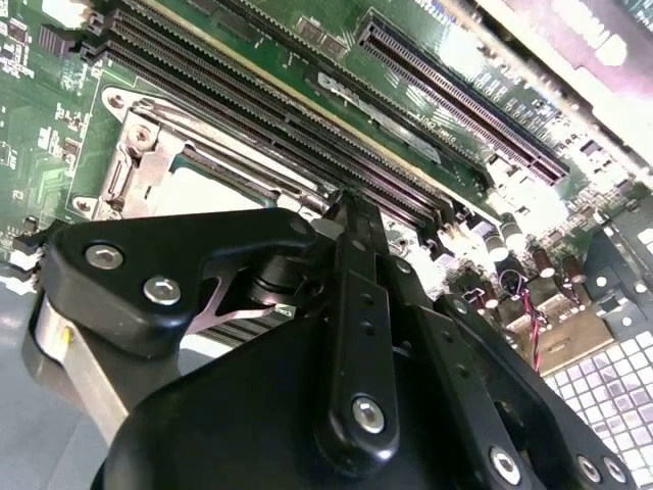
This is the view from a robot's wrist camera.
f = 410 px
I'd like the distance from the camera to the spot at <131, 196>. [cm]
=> 16.3 centimeters.
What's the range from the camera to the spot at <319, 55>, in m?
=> 0.128 meters.
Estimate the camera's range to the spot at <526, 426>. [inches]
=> 3.6 inches.
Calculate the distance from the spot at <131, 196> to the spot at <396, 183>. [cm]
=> 10.6 centimeters.
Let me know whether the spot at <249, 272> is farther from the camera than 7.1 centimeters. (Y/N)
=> Y.
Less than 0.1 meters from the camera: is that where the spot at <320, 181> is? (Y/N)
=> N.
